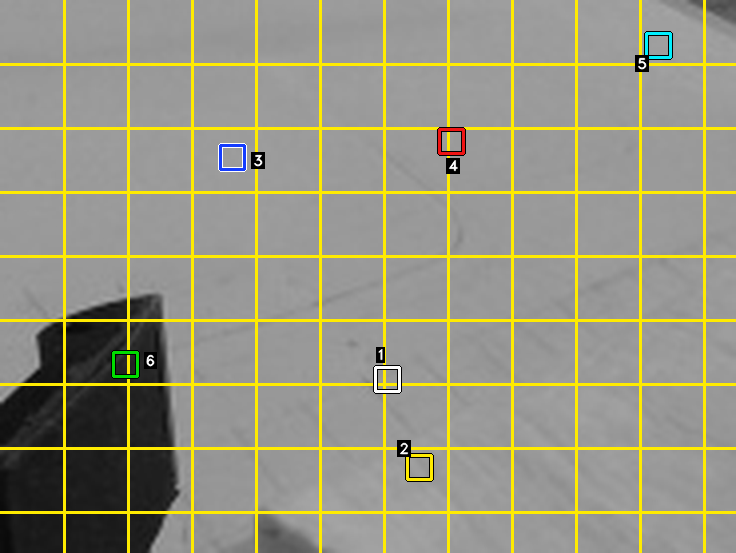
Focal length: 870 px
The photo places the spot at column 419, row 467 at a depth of 17.7 cm.
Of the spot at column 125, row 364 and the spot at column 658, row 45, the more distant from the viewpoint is the spot at column 658, row 45.
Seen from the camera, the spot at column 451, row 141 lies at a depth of 35.3 cm.
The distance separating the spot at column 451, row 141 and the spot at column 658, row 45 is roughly 22.3 cm.
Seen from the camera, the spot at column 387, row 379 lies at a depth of 23.3 cm.
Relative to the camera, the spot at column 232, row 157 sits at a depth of 31.0 cm.
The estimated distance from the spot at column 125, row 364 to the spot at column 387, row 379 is 14.9 cm.
